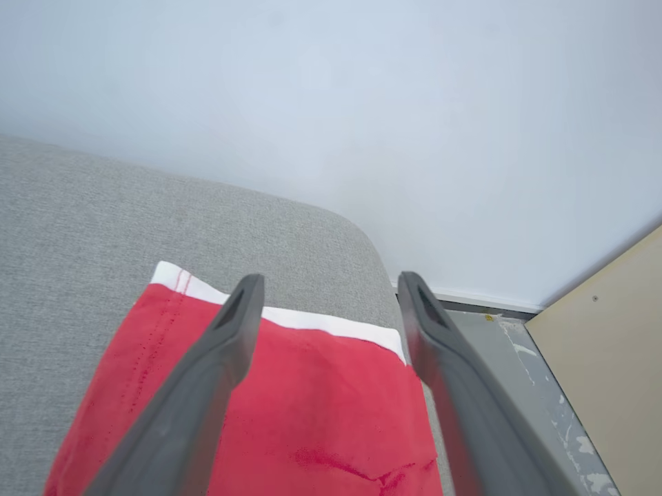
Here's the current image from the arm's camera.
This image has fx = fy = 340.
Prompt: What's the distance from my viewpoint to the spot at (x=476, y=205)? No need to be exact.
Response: 64 cm

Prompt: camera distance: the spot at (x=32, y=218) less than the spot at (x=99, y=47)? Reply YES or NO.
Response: YES

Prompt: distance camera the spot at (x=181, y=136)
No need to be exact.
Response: 48 cm

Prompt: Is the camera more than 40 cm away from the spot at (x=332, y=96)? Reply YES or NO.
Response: YES

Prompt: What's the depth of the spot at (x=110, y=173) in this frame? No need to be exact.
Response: 32 cm

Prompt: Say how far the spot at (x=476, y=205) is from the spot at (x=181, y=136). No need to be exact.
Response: 51 cm

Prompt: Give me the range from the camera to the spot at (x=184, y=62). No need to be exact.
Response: 42 cm

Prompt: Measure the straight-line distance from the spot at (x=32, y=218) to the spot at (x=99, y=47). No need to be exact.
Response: 26 cm

